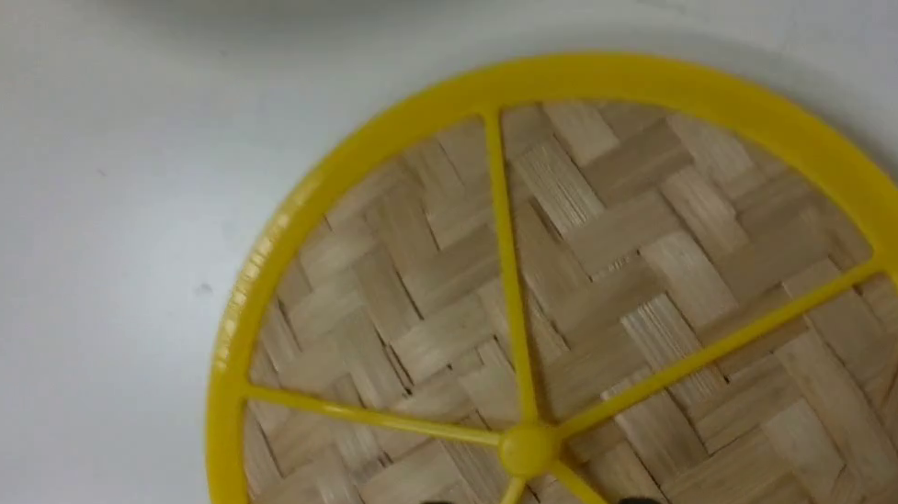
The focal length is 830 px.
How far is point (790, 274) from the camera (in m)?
0.215
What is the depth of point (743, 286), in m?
0.215
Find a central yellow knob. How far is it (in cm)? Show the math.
Pixel: (528, 451)
Endpoints: (501, 459), (558, 440)
Size in the image = √((558 − 501)² + (459 − 440)²) = 60 px
Real size ≈ 1.5 cm
Depth = focal length × real size ÷ size in the image = 830 × 1.5 ÷ 60 = 20.8 cm
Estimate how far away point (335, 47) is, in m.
0.263
